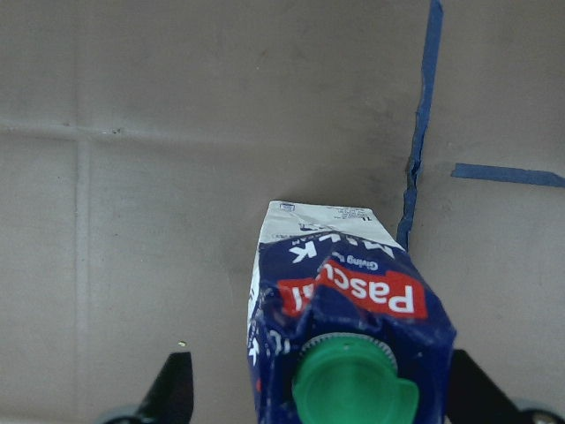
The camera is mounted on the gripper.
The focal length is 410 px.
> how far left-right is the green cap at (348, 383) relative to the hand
6 mm right
